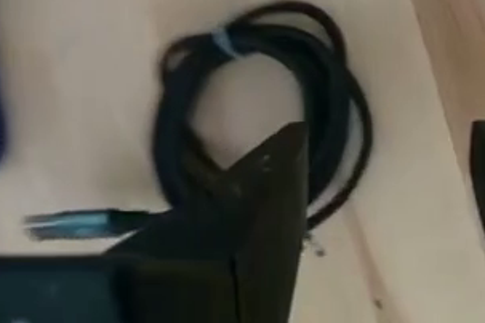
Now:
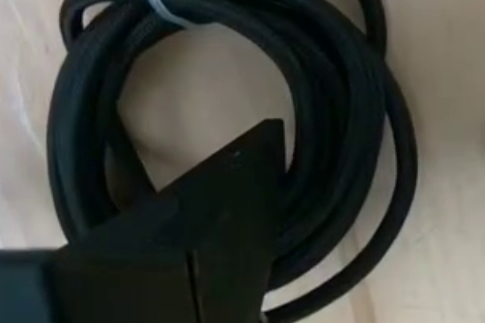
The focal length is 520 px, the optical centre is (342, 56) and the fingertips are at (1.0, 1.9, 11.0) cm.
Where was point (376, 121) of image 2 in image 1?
[345, 103]
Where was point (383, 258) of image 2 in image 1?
[357, 185]
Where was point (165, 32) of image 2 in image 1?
[220, 63]
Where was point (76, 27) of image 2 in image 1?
[165, 70]
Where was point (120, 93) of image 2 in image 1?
[190, 108]
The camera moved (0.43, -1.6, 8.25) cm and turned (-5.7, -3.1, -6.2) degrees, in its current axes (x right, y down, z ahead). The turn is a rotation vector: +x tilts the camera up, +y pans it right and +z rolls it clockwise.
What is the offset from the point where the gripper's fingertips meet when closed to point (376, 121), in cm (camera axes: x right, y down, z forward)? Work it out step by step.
Match in image 1: (345, 103)
Lens distortion: small
Without the rotation = (345, 103) rotated by (5.7, 3.1, 6.2) degrees = (371, 53)
Shift in y = 53 − 121 = -68 px
Pixels from centre = 53 − 56 = -3 px
Depth = (focal length × move down − pixels from centre × move ahead) ÷ shift = (520 × (-1.6) − (-3) × 8.25) ÷ (-68) = (-832 − (-24.75)) ÷ (-68) = -807.25 ÷ (-68) = 11.9 cm
Right of the camera = (x − centre x) × depth ÷ focal length = (376 − 342) × 11.9 ÷ 520 = 0.8 cm
Down from the camera = (y − centre y) × depth ÷ focal length = (121 − 56) × 11.9 ÷ 520 = 1.5 cm
From the fingertips = (right, down, depth) − fingertips = (0.8, 1.5, 11.9) − (1.0, 1.9, 11.0) = (-0.2, -0.4, 0.9) cm
Between the fingers? maybe
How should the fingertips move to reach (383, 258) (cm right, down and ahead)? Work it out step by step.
Match in image 1: (357, 185)
Lens distortion: small
Without the rotation = (357, 185) rotated by (5.7, 3.1, 6.2) degrees = (374, 134)
Shift in y = 134 − 258 = -124 px
Pixels from centre = 134 − 56 = 78 px
Depth = (focal length × move down − pixels from centre × move ahead) ÷ shift = (520 × (-1.6) − 78 × 8.25) ÷ (-124) = (-832 − 643.5) ÷ (-124) = -1475.5 ÷ (-124) = 11.9 cm
Right of the camera = (x − centre x) × depth ÷ focal length = (383 − 342) × 11.9 ÷ 520 = 0.9 cm
Down from the camera = (y − centre y) × depth ÷ focal length = (258 − 56) × 11.9 ÷ 520 = 4.6 cm
From the fingertips = (right, down, depth) − fingertips = (0.9, 4.6, 11.9) − (1.0, 1.9, 11.0) = (-0.1, 2.7, 0.9) cm
Between the fingers? no
